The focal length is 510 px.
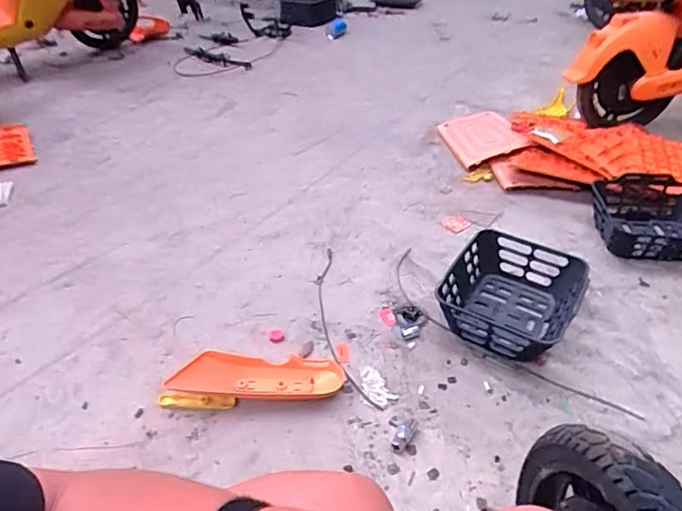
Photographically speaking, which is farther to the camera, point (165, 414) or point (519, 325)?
point (519, 325)

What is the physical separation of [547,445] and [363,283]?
2.493 ft

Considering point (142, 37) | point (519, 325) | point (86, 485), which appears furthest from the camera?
point (142, 37)

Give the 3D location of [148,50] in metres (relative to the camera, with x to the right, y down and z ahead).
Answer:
(-0.775, -0.825, 2.060)

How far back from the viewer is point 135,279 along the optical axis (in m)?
1.294

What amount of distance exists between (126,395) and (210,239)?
1.758 feet

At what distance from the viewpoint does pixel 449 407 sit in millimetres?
1043

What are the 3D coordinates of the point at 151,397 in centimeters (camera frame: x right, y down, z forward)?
(-37.6, 28.2, 101.6)

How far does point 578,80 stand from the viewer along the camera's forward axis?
6.867 ft

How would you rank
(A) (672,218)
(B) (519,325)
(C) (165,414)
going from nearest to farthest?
(C) (165,414)
(B) (519,325)
(A) (672,218)

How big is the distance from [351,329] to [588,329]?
571mm

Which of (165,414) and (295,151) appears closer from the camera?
(165,414)

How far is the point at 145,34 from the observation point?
7.206 feet

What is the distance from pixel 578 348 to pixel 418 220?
0.612m

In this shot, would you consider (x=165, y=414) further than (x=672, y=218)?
No

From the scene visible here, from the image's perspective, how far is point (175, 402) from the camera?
1.018m

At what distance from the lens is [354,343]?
1.179 metres

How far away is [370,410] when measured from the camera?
3.372ft

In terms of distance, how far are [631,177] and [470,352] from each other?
93.7cm

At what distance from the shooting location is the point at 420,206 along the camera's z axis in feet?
5.485

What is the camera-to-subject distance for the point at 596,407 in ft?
3.440

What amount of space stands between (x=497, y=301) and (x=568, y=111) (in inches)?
54.69

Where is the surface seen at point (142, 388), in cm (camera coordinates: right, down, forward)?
(-40.2, 26.9, 103.6)
